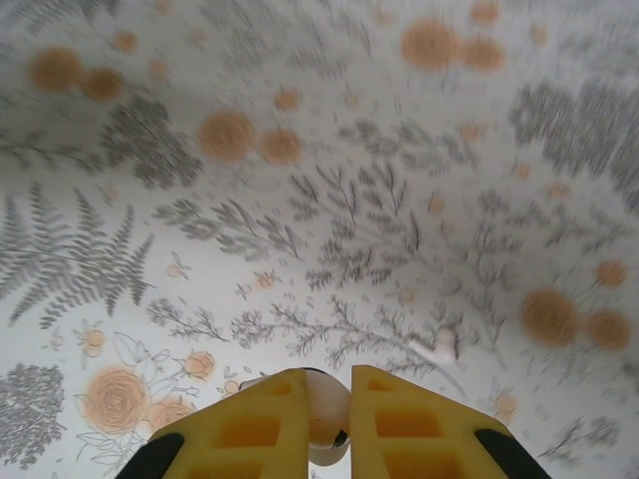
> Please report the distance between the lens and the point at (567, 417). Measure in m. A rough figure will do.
Maybe 0.25m.
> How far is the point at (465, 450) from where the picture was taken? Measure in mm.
Maybe 57mm.
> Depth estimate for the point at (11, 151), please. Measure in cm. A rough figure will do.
About 29cm.
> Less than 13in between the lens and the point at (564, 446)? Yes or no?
yes
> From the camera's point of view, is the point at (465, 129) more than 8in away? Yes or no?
yes
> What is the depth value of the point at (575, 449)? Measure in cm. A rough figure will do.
Somewhere near 25cm.
